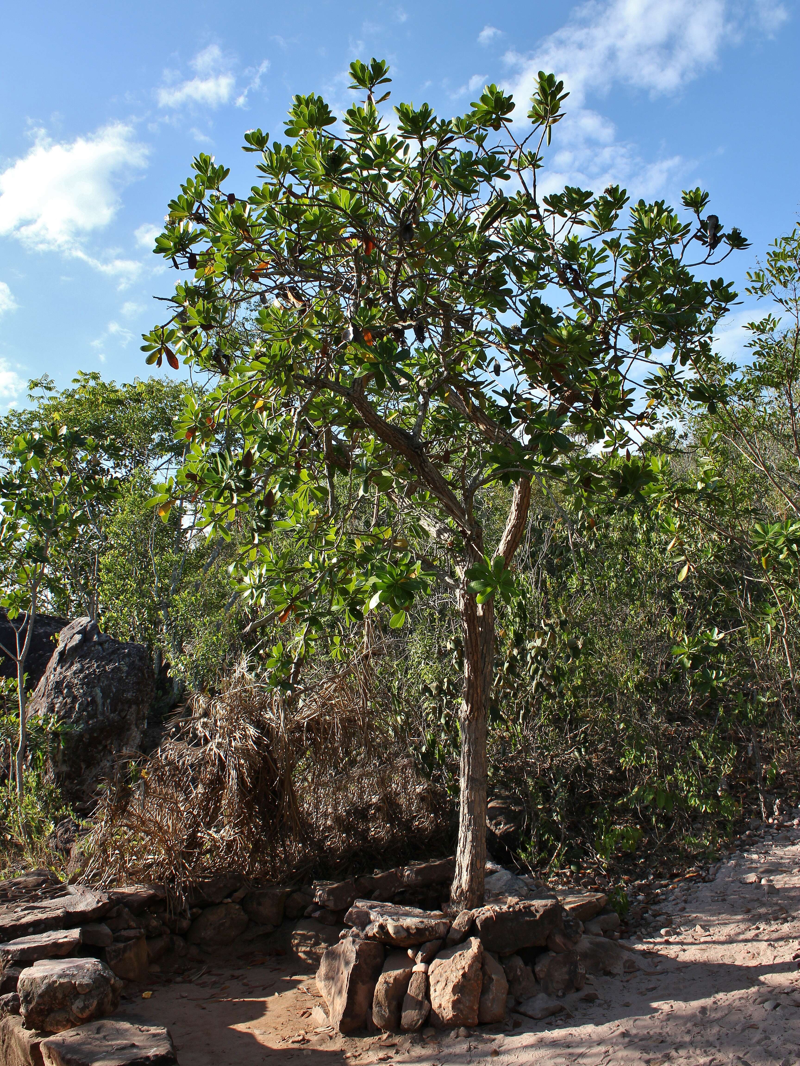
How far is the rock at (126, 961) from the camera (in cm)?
459.4
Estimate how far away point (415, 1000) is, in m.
3.691
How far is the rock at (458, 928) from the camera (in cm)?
394.5
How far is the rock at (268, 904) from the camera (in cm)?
518.8
